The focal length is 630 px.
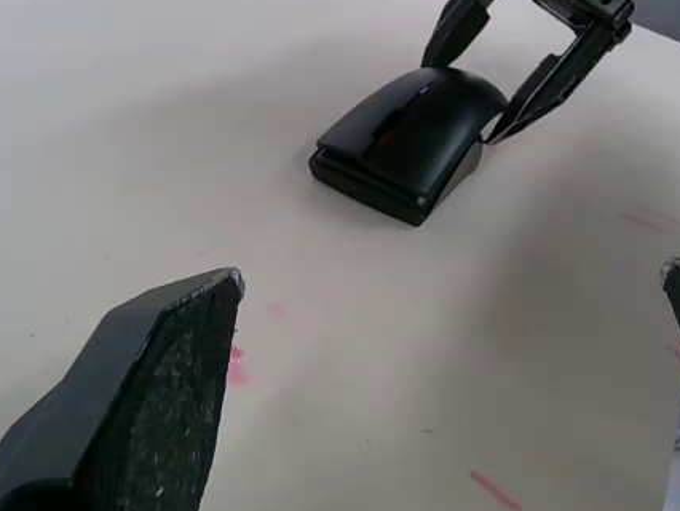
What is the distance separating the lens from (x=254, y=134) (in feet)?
0.930

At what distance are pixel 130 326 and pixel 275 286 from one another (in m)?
0.134

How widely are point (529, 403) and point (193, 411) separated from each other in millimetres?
136

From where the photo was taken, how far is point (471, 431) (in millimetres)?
179

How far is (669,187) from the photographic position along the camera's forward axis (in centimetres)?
34.6

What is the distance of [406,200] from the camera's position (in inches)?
9.76

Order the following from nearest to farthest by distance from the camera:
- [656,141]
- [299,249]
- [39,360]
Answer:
[39,360] < [299,249] < [656,141]

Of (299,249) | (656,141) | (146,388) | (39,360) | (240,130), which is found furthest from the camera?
(656,141)

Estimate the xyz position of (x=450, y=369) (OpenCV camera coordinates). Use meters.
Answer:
(0.035, 0.036, 0.196)

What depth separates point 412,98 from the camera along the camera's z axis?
284mm

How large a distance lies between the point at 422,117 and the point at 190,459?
8.65 inches

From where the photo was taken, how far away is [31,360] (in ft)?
0.549

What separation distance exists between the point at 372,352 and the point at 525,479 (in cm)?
5.7

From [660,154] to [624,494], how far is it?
27.8 cm

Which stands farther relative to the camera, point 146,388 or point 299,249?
point 299,249

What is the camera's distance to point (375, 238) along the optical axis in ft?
0.797

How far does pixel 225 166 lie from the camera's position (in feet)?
0.844

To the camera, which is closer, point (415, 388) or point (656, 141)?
point (415, 388)

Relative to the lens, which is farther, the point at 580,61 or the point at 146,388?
the point at 580,61

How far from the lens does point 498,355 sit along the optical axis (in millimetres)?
206

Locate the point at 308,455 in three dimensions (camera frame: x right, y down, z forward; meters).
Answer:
(-0.008, 0.051, 0.163)

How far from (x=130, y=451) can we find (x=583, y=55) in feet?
0.894

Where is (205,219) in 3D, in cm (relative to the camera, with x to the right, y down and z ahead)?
(-4.7, -1.3, 22.8)
